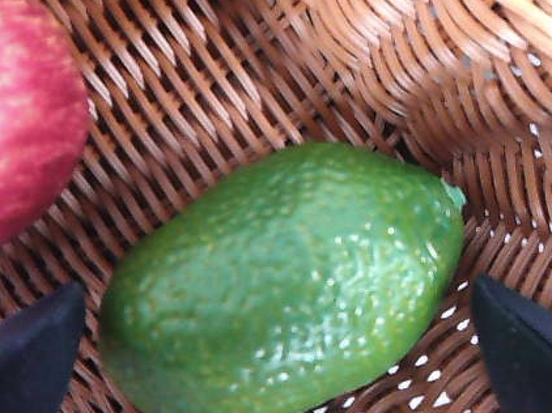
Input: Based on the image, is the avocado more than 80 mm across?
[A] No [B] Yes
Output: [A]
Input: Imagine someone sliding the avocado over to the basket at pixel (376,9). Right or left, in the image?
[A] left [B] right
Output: [B]
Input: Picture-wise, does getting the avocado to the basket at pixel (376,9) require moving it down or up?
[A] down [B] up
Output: [B]
